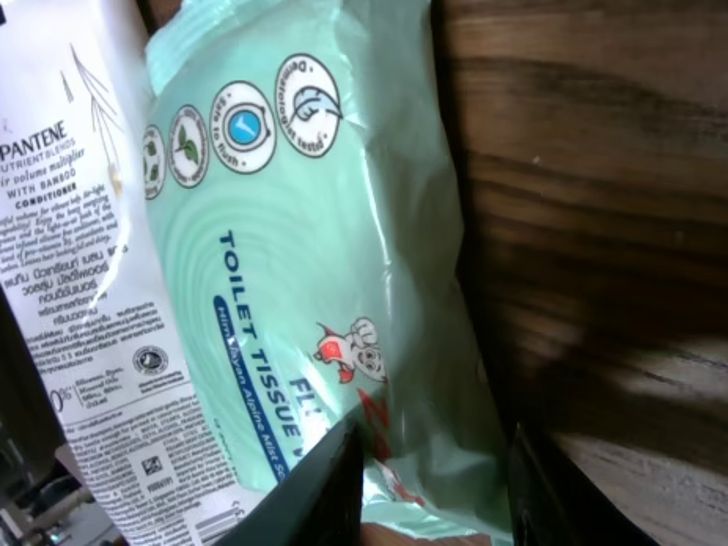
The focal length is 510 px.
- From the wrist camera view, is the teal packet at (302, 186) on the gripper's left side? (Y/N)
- Y
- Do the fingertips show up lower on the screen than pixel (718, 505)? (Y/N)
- N
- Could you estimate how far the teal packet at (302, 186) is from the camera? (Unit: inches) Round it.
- 3 in
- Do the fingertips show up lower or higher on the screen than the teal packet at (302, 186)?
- lower
